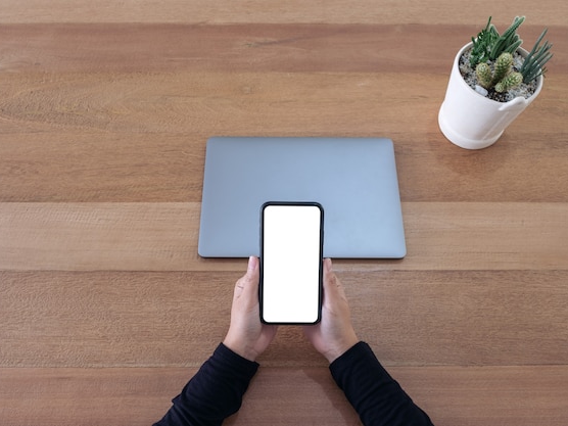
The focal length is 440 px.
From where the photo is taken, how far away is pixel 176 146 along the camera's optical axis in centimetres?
74

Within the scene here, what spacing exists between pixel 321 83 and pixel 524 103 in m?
0.34

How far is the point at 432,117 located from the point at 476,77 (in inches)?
5.1

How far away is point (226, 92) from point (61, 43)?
326 millimetres

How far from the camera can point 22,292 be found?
2.11 feet

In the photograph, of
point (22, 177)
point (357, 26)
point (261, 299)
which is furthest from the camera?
point (357, 26)

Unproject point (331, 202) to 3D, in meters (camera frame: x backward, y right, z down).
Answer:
(-0.67, 0.07, -0.02)

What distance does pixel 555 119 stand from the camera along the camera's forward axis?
2.51 feet

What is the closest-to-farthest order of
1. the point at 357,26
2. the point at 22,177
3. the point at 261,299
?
1. the point at 261,299
2. the point at 22,177
3. the point at 357,26

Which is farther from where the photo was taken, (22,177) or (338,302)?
(22,177)

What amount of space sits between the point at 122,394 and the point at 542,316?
0.60 metres

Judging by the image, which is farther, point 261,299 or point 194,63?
point 194,63

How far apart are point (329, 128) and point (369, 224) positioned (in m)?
0.19

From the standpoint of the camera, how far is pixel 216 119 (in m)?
0.76

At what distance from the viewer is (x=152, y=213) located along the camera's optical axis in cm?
69

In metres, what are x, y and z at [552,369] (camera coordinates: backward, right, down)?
(-0.61, 0.37, 0.22)

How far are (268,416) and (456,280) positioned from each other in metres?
0.33

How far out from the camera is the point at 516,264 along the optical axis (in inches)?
26.1

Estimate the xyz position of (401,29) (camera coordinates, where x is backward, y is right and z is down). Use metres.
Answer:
(-0.84, 0.23, -0.35)

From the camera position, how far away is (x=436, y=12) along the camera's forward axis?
2.81 ft

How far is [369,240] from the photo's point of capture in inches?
25.9

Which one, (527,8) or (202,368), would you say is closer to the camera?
(202,368)

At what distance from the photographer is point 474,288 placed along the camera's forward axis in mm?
649
